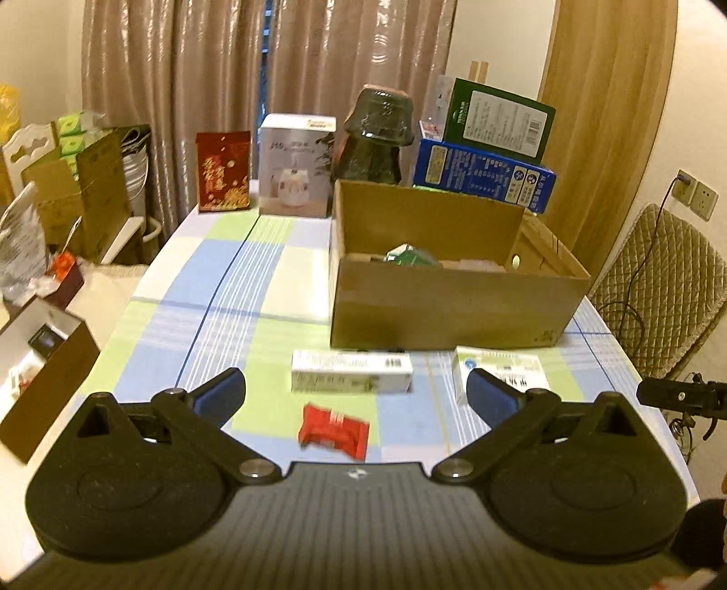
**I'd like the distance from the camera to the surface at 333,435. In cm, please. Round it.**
29cm.

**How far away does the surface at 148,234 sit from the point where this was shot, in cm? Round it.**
145cm.

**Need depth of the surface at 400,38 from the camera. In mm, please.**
1154mm.

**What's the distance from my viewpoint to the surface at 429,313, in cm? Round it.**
37cm.

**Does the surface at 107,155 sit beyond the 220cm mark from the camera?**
No.

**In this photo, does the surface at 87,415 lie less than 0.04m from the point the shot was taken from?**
No.

